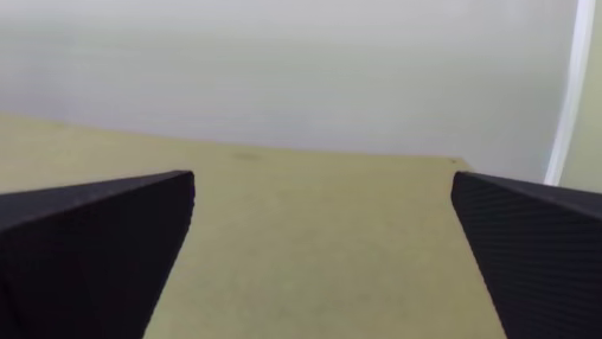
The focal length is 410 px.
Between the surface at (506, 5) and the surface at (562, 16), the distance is 12.5 cm.
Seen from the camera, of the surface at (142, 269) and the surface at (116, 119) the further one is the surface at (116, 119).
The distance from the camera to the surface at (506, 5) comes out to 57.0 cm.
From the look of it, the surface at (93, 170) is 43.6 cm from the camera.
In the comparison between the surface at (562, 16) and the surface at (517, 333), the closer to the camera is the surface at (517, 333).
